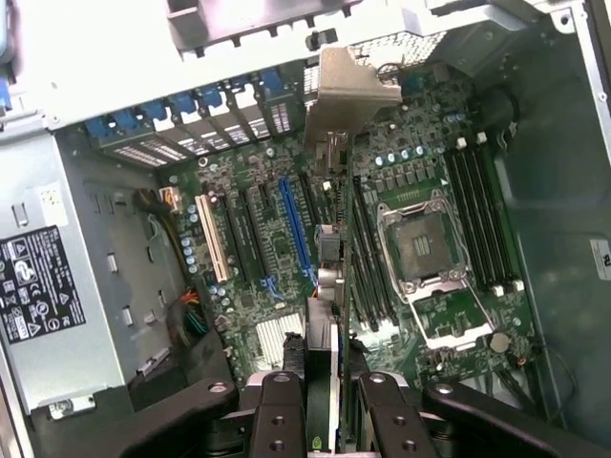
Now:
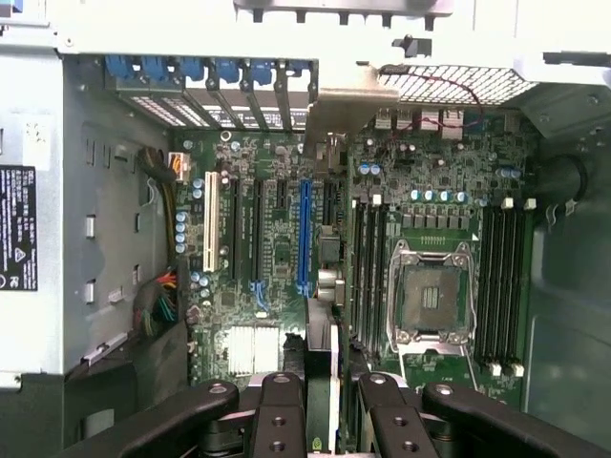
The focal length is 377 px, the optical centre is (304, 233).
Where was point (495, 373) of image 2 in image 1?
[499, 294]
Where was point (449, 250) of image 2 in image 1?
[425, 199]
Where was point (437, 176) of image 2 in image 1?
[394, 139]
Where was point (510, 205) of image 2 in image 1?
[463, 144]
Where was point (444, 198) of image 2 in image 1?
[406, 156]
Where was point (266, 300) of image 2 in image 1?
[280, 291]
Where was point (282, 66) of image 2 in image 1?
[227, 87]
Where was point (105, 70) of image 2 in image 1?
[88, 134]
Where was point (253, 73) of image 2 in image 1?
[206, 100]
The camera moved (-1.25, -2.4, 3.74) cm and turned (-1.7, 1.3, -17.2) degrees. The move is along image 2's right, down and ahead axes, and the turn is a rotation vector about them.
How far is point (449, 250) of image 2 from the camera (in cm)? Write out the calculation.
Same point in image 1: (425, 199)
Lens distortion: small
Corrected for the turn = (425, 199) rotated by (1.7, -1.3, 17.2) degrees = (422, 224)
Parallax in x = 422 - 449 = -27 px
Pixels from centre = 422 - 304 = 118 px
Depth = (focal length × move right - pixels from centre × move ahead) / parallax = (377 × (-1.25) - 118 × 3.74) / (-27) = (-471.25 - 441.32) / (-27) = -912.57 / (-27) = 33.8 cm
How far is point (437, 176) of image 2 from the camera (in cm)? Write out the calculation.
Same point in image 1: (394, 139)
Lens distortion: small
Corrected for the turn = (394, 139) rotated by (1.7, -1.3, 17.2) degrees = (411, 157)
Parallax in x = 411 - 437 = -26 px
Pixels from centre = 411 - 304 = 107 px
Depth = (focal length × move right - pixels from centre × move ahead) / parallax = (377 × (-1.25) - 107 × 3.74) / (-26) = (-471.25 - 400.18) / (-26) = -871.43 / (-26) = 33.5 cm
